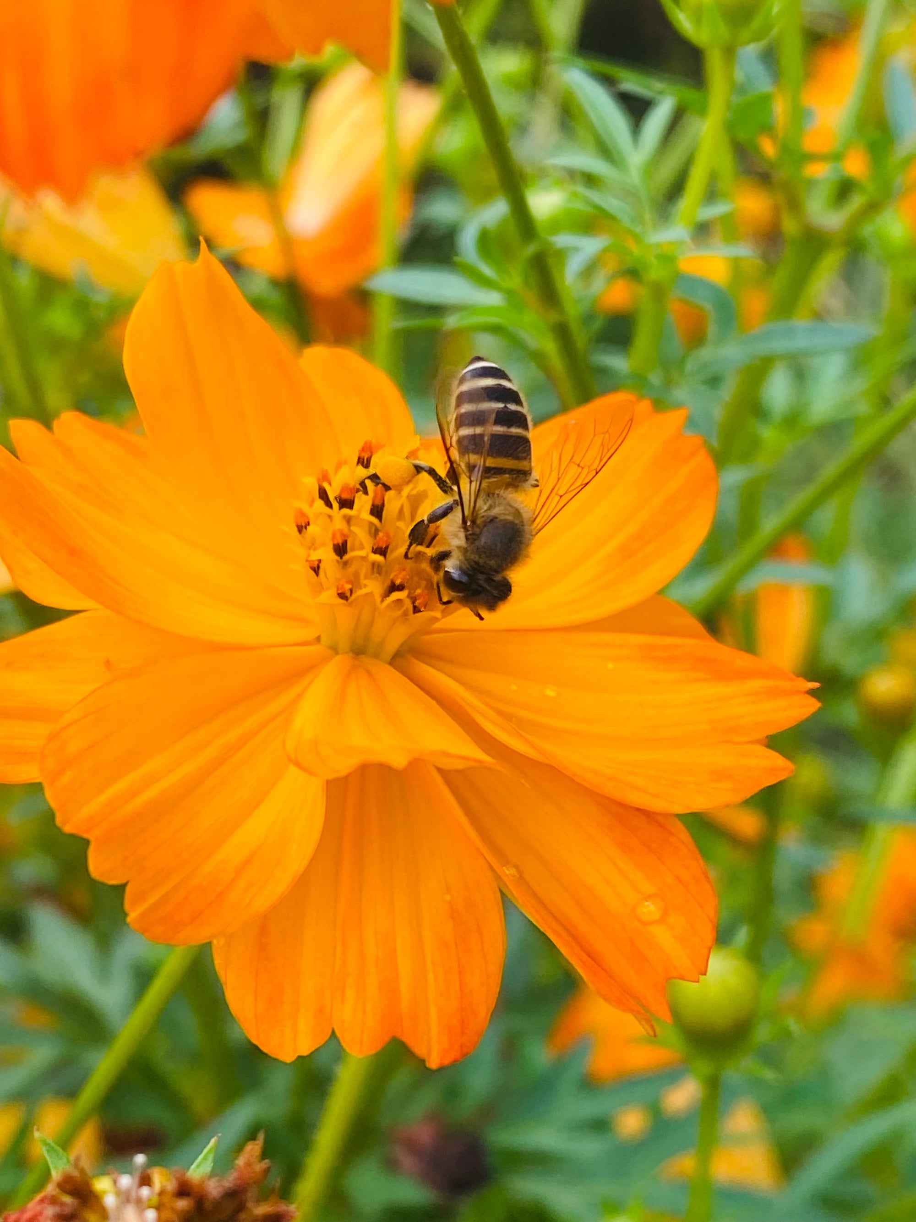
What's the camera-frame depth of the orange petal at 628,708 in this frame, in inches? Around 4.4 inches.
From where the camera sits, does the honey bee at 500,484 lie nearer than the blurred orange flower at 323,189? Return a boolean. true
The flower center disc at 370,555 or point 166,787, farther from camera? The flower center disc at 370,555 is the farther one.
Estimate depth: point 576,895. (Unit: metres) Estimated at 0.104 metres.
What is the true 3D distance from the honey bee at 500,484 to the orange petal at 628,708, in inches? Close to 0.9 inches.
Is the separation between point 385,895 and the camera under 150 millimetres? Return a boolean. true
